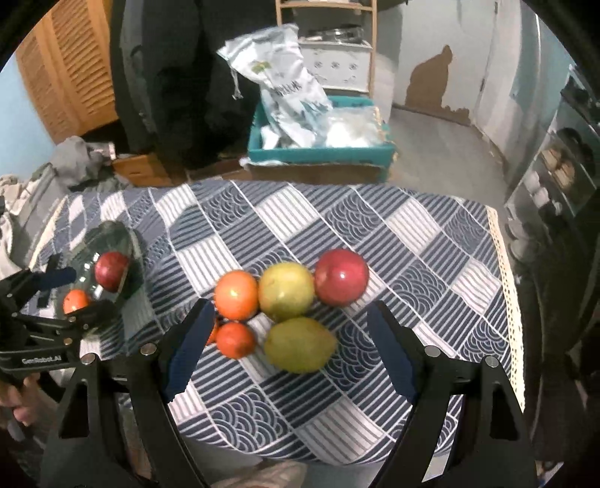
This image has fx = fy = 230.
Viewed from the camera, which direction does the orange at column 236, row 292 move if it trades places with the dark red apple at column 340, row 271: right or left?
right

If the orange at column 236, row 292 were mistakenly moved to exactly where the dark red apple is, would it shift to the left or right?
right

